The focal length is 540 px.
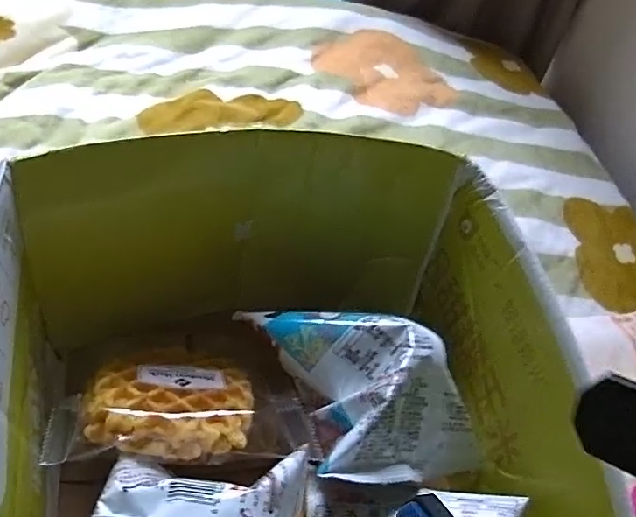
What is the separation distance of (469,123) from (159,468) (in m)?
0.92

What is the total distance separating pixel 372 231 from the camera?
12.69 inches

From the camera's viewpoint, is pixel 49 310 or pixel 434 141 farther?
pixel 434 141

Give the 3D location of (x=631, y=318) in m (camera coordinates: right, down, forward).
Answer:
(0.339, 0.046, 0.502)

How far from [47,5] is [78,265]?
2.651ft

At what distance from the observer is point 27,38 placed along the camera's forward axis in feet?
2.52

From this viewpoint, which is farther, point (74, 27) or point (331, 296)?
point (74, 27)

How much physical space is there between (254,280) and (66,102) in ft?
1.86

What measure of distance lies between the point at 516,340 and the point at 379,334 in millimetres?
75

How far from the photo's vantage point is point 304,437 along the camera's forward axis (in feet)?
0.78

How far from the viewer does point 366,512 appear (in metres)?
0.23

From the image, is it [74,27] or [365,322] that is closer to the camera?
[365,322]

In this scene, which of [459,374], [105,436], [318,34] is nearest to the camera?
[105,436]

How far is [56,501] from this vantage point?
224mm

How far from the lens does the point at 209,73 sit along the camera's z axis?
0.85 meters

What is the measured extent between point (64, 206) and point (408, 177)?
0.608 feet

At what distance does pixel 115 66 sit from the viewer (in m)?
0.81

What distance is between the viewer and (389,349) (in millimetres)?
253

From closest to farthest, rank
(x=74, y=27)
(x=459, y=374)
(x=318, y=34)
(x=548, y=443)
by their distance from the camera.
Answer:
(x=548, y=443) → (x=459, y=374) → (x=74, y=27) → (x=318, y=34)

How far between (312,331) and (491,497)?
0.12 meters

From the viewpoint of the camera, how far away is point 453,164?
29.9 cm

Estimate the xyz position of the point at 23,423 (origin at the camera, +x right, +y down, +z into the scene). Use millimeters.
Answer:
(-124, 70, 197)

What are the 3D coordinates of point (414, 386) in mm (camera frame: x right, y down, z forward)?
(46, 57, 242)
